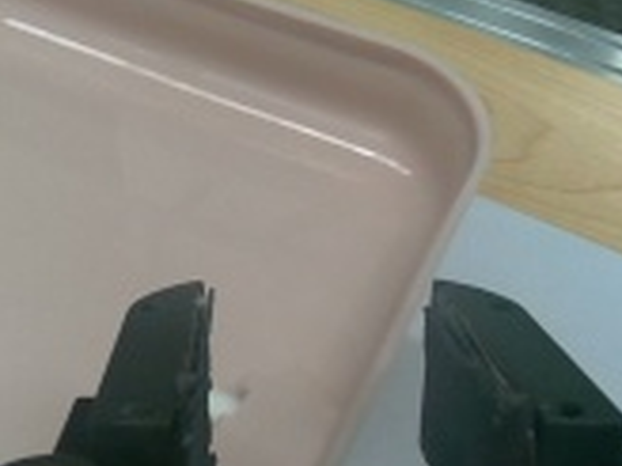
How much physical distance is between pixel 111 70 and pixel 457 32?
0.586ft

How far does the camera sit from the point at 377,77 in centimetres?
17.3

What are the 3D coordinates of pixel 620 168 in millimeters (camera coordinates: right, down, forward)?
(109, -22, 303)

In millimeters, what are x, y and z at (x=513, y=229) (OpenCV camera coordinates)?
(64, -1, 267)

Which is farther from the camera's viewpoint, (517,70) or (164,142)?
(517,70)

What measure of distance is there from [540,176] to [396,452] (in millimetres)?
122

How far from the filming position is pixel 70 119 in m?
0.19

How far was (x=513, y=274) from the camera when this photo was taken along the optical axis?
25.9cm

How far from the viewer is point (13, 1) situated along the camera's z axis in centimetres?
20.3

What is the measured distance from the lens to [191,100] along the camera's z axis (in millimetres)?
189

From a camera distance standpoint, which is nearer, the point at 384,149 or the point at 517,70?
the point at 384,149

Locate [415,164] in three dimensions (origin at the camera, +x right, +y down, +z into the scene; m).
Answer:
(0.021, -0.014, 0.175)

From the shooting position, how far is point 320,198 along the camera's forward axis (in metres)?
0.17

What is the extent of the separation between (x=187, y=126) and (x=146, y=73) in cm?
1.8

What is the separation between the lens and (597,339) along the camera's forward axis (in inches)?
9.78

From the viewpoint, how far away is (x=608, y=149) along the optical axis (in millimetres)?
307

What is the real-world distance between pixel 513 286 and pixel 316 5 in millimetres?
152

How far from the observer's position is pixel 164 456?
7.1cm

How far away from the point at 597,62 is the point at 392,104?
1.03 metres

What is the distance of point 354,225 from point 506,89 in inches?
6.77
